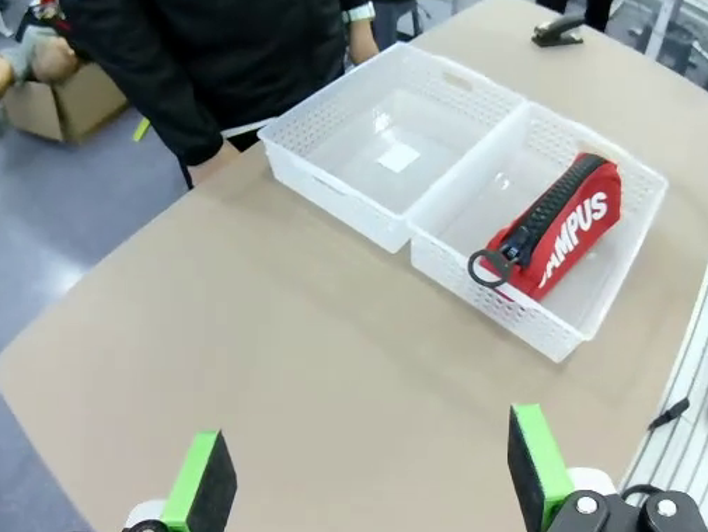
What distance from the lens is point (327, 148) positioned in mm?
669

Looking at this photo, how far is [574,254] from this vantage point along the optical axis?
54.5cm

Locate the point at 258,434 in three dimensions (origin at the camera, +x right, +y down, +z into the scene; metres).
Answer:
(-0.088, 0.156, 0.449)

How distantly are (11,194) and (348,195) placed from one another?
7.028 ft

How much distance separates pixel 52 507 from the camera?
1182 millimetres

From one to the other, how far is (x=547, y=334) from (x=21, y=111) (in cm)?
256.9

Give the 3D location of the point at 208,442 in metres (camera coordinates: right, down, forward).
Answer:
(-0.038, 0.046, 0.123)

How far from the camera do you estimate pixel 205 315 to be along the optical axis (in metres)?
0.52

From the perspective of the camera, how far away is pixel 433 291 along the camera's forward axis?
1.785ft

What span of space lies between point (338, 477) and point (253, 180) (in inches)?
15.13

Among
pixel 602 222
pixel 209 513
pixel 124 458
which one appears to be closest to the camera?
pixel 209 513

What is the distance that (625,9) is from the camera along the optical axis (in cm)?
299.4

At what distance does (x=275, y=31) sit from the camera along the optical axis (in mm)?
685

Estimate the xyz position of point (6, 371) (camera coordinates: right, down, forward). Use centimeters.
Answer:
(-39.4, 11.6, 47.5)

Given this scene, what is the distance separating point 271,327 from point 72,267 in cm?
154.1

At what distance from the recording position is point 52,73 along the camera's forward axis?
68.99 inches

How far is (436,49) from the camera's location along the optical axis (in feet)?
2.75

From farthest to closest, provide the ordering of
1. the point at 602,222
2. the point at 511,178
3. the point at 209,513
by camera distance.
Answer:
the point at 511,178
the point at 602,222
the point at 209,513

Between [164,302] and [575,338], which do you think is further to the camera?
[164,302]

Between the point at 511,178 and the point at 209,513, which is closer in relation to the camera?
the point at 209,513

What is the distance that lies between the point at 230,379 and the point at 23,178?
85.63 inches

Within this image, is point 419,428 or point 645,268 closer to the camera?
point 419,428

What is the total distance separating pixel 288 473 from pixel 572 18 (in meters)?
0.92
